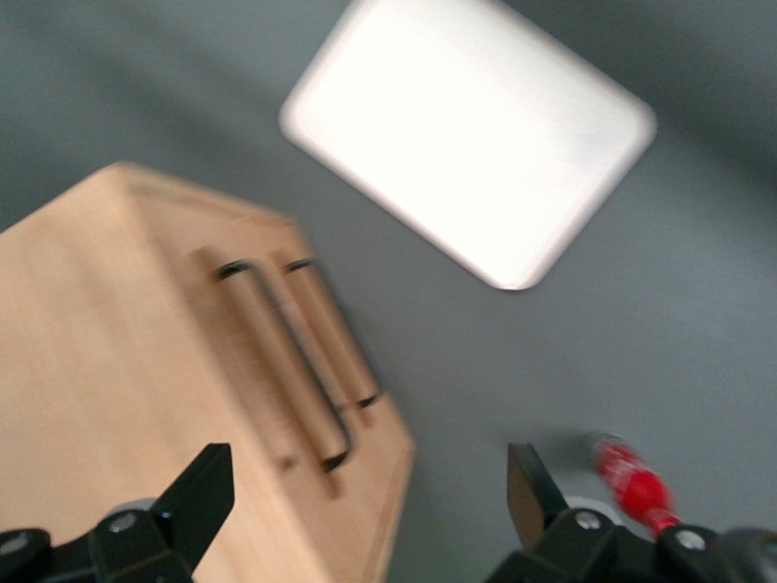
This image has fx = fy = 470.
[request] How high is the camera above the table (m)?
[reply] 0.609 m.
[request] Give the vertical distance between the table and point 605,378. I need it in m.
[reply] 0.000 m.
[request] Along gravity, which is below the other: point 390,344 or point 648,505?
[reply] Point 390,344.
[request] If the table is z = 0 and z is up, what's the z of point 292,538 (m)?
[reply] 0.348 m.
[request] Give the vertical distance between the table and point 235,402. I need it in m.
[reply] 0.339 m.
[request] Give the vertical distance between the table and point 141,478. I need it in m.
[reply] 0.338 m.
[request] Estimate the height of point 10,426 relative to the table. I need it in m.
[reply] 0.334 m.
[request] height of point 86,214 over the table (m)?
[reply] 0.335 m.
